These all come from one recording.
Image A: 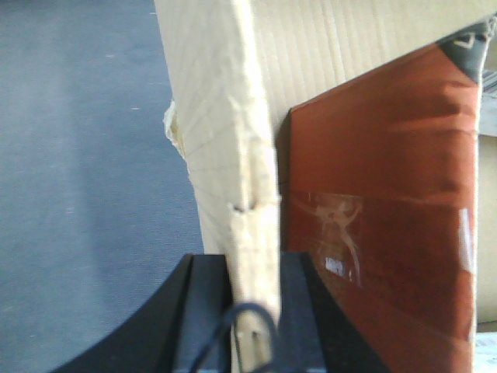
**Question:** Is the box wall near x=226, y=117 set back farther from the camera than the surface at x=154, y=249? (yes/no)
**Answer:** No.

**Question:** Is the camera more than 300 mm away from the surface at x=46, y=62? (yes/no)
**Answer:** Yes.

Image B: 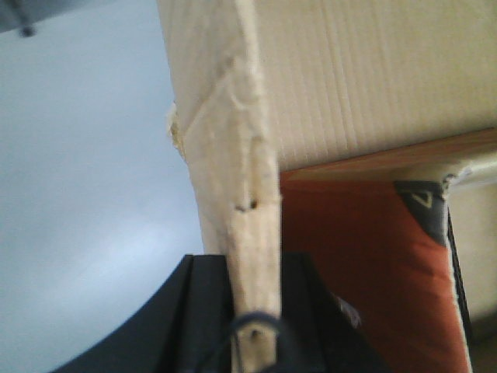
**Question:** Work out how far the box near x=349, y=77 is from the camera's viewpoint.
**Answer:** 279 mm.

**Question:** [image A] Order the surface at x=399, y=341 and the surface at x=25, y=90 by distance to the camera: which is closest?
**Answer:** The surface at x=399, y=341.

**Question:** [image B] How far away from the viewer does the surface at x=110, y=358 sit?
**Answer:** 64 mm.

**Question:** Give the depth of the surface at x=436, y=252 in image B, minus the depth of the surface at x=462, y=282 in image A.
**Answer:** 24 mm.

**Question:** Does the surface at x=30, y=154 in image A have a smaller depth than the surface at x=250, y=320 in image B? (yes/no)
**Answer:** No.

